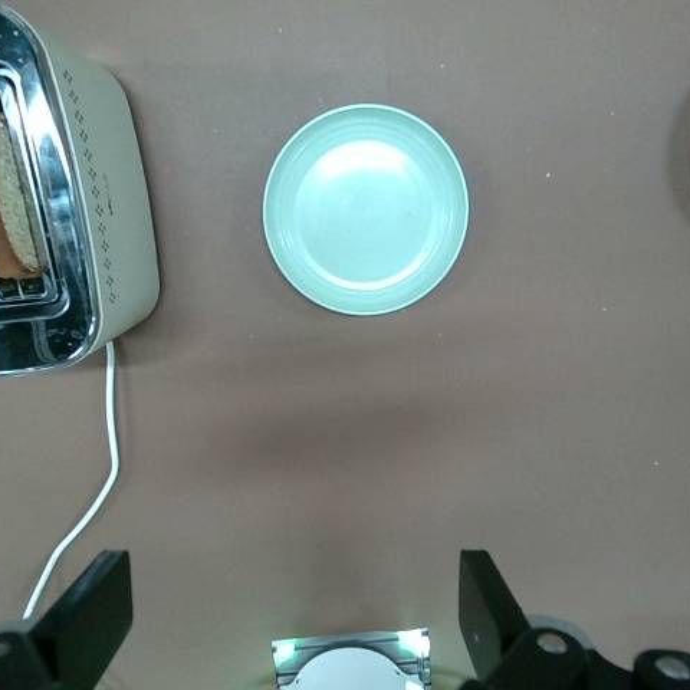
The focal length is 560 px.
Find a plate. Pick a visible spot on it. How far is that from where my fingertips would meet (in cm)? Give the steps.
Where the fingertips would meet: pixel (297, 561), depth ≈ 16.4 cm
Plate: pixel (367, 193), depth ≈ 54.9 cm
Forward = object depth - fingertip depth = 54.9 - 16.4 = 38.5 cm
Right of the fingertips ≈ 4.5 cm
Down from the fingertips ≈ -21.8 cm
Distance = sqrt(forward^2 + right^2 + down^2) = sqrt(38.5^2 + 4.5^2 + (-21.8)^2) = 44.5 cm
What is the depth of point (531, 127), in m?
0.545
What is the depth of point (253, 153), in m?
0.545
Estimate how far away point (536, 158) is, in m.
0.552
